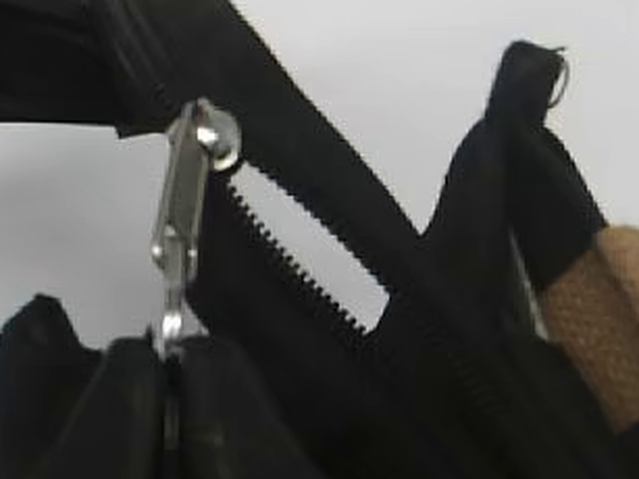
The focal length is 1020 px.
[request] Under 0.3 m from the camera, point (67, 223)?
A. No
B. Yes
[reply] A. No
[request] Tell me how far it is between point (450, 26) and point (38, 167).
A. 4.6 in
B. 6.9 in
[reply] B. 6.9 in
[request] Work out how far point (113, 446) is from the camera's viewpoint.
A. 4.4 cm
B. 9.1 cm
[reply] B. 9.1 cm
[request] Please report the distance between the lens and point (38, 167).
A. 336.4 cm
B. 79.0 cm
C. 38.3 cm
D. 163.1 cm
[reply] C. 38.3 cm
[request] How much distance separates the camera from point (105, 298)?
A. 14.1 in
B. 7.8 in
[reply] A. 14.1 in
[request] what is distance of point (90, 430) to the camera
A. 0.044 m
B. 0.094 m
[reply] B. 0.094 m
